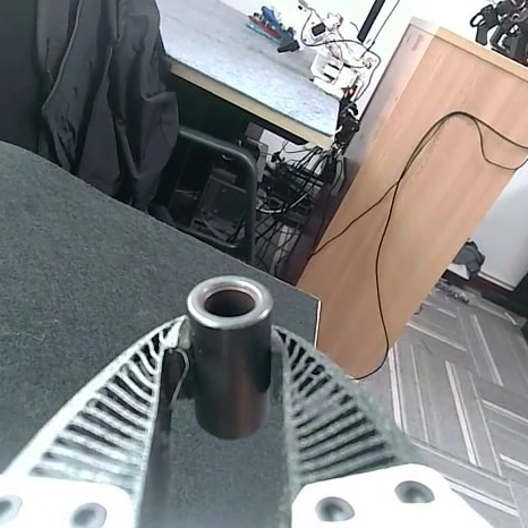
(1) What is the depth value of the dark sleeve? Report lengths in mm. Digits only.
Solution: 115
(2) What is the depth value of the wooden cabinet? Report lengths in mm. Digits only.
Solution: 1362
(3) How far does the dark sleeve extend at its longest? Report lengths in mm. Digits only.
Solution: 43
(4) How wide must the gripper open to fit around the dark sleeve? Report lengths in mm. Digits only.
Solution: 19
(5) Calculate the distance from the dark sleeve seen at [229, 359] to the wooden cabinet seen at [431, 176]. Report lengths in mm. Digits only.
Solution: 1349
